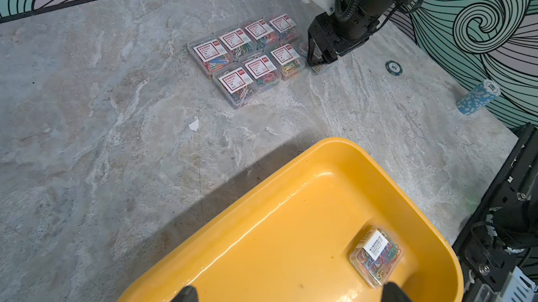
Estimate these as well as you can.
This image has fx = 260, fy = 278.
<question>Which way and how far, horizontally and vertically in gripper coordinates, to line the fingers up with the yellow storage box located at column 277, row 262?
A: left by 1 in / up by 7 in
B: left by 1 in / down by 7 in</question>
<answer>B</answer>
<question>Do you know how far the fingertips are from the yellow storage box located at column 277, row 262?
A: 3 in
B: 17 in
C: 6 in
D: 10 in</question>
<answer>D</answer>
